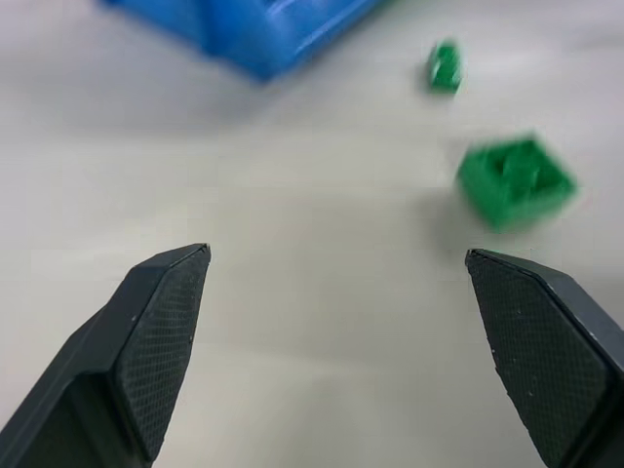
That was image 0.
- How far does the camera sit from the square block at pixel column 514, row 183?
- 15.9 cm
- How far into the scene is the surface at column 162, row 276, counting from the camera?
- 7.2 cm
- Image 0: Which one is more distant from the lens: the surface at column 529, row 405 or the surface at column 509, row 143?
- the surface at column 509, row 143
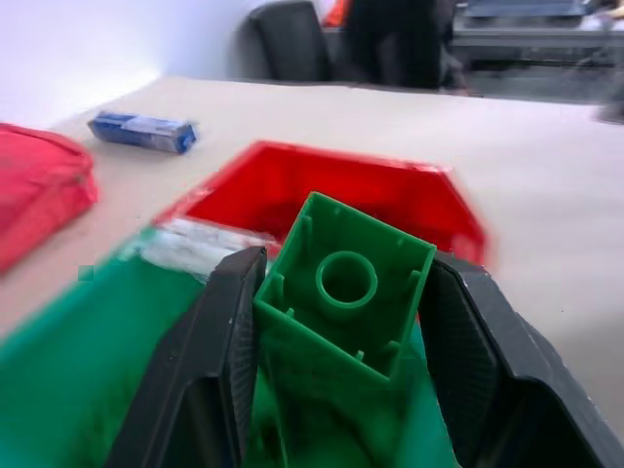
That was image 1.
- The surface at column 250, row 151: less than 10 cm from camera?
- no
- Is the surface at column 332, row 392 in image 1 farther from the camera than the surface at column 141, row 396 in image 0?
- yes
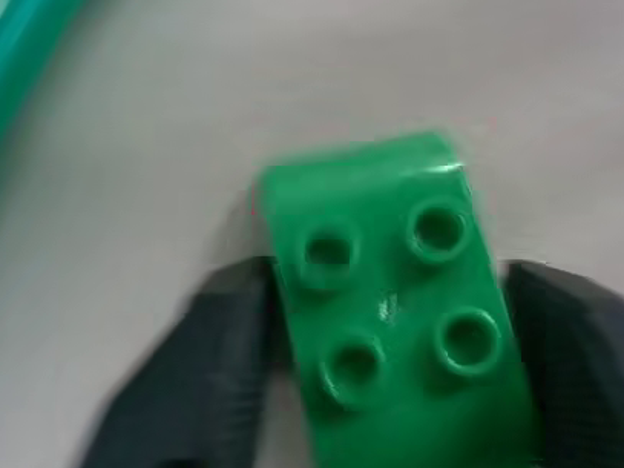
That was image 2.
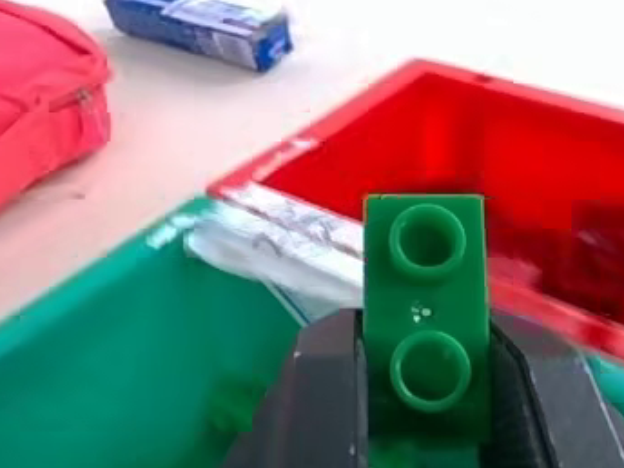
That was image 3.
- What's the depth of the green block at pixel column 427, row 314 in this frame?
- 8.8 cm
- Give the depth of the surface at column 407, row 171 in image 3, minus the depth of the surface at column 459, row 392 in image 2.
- 20.7 cm
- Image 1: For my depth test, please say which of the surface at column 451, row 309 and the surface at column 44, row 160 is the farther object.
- the surface at column 44, row 160
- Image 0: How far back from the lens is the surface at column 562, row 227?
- 16.6 cm
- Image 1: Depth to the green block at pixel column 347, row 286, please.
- 9.4 cm
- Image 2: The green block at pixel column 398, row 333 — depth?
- 8.5 cm
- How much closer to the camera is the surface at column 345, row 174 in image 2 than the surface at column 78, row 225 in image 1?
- 26.5 cm
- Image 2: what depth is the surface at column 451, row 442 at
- 8.1 cm
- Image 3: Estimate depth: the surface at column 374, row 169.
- 27.3 cm
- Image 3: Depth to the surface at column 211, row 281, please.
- 20.4 cm
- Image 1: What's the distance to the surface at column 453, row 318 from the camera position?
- 7.3 cm
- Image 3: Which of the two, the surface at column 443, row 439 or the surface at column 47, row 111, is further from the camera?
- the surface at column 47, row 111
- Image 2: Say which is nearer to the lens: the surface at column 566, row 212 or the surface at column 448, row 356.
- the surface at column 448, row 356
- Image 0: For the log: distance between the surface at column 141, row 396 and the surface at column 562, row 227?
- 17.5 cm
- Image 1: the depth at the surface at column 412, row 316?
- 7.8 cm
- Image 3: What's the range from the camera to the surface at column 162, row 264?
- 20.2 cm
